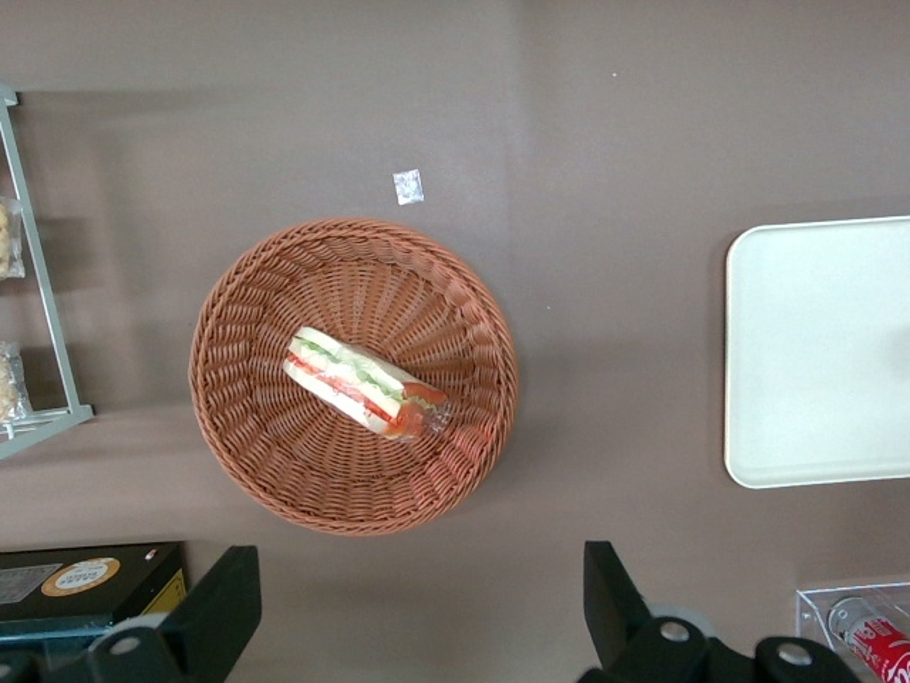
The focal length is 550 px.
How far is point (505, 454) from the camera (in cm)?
56.8
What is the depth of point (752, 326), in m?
0.54
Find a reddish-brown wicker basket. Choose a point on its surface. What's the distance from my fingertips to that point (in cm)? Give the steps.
Where the fingertips would meet: at (418, 526), depth ≈ 16.3 cm
Reddish-brown wicker basket: at (364, 281), depth ≈ 52.7 cm
Ahead = object depth − fingertip depth = 52.7 − 16.3 = 36.4 cm
Right of the fingertips ≈ -7.8 cm
Down from the fingertips ≈ -11.8 cm
Straight-line distance = √(ahead² + right² + down²) = √(36.4² + (-7.8)² + (-11.8)²) = 39.1 cm
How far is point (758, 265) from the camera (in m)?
0.53
